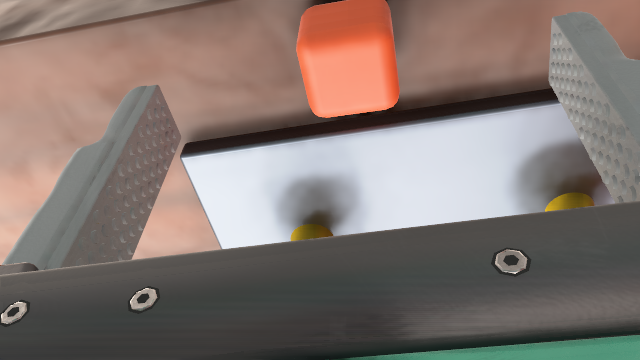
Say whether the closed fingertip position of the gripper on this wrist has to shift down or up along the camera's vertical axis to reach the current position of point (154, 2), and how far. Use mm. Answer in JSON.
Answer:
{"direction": "up", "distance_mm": 31}

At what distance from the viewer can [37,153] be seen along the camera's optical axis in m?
0.219

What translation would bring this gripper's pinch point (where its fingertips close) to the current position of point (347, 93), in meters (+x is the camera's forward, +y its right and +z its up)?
(0.001, -0.001, -0.003)

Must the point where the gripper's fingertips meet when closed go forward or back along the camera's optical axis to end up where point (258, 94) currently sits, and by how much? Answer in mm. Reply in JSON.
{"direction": "forward", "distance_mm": 35}

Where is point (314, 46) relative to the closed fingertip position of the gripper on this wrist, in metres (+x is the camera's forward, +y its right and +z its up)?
(-0.007, -0.010, 0.009)

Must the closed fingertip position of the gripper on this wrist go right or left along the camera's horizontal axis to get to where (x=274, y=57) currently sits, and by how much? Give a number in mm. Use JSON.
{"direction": "left", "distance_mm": 24}

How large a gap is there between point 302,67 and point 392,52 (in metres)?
0.026

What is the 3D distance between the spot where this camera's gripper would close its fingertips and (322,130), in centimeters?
3.8

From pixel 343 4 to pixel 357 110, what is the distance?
3.2cm

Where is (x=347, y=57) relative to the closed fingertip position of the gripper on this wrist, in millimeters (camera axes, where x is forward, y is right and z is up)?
(-6, -1, 6)

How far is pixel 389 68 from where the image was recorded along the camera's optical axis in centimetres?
15.9

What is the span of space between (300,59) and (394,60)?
2.7 centimetres

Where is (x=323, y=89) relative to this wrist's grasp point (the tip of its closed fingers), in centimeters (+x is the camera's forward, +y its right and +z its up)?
(0.1, -0.8, -0.2)

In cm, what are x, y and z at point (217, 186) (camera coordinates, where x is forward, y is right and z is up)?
(21.2, -3.9, -0.2)

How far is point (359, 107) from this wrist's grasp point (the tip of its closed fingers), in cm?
0.9

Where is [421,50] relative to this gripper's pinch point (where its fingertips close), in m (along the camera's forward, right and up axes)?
(0.022, 0.025, 0.014)

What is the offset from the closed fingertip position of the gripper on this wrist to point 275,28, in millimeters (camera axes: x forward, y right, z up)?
(19, -23, 21)

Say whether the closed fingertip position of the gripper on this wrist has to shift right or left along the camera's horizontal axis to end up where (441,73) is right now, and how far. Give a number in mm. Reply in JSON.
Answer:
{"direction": "right", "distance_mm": 33}

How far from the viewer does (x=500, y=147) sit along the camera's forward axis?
19.5 centimetres

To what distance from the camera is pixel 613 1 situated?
0.560 ft
